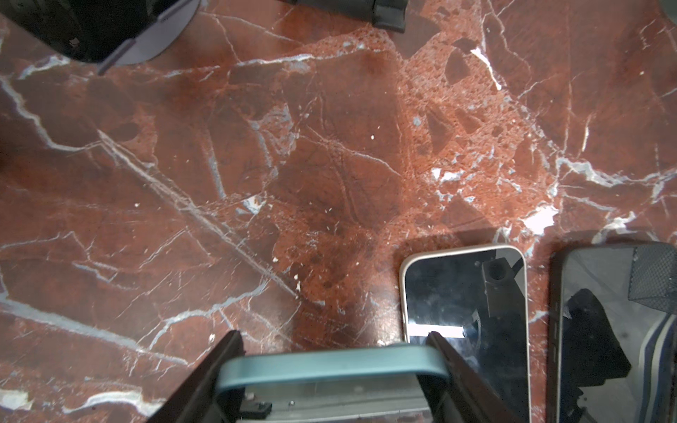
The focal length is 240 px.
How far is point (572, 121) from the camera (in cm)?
14.2
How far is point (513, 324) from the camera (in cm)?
13.9
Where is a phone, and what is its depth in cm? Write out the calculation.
Location: (462, 287)
Endpoints: (405, 337), (527, 332)
Size in pixels = sqrt((527 - 405)^2 + (337 - 332)^2) = 122 px
Physical size: about 7.3 cm
Depth = focal length * physical size / size in pixels = 240 * 7.3 / 122 = 14.4 cm
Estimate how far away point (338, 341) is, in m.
0.145
